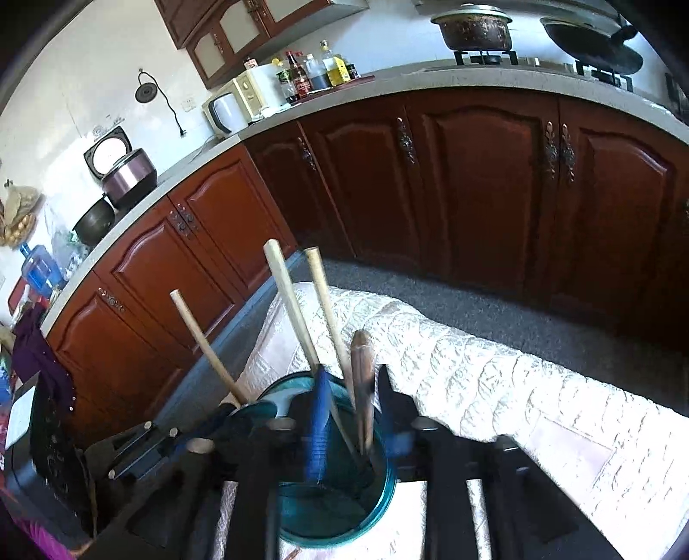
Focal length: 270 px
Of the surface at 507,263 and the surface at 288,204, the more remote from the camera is the surface at 288,204.
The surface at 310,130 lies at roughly 76 centimetres from the camera.
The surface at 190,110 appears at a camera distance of 107 centimetres.
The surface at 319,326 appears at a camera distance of 33 centimetres.
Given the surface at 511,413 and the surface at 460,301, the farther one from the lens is the surface at 460,301.
